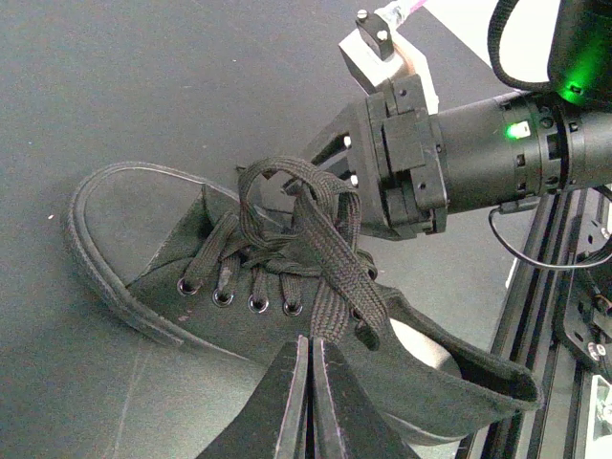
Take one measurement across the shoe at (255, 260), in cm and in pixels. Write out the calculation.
True span ≈ 23.5 cm
Edges: (76, 189), (526, 369)
Span in pixels = √((526 - 76)² + (369 - 189)²) = 485 px
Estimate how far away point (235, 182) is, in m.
0.257
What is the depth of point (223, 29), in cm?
32.7
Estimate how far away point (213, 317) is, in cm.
16.9
